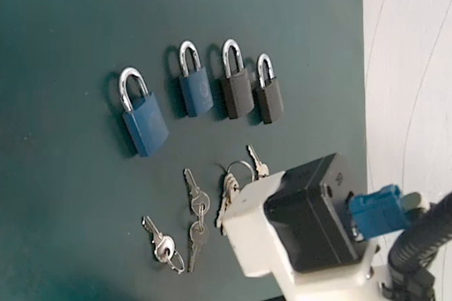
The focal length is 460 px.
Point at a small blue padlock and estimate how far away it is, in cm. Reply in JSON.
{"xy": [194, 84], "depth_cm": 28.0}
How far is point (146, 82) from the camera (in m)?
0.256
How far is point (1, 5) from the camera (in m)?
0.181
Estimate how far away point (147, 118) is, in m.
0.240
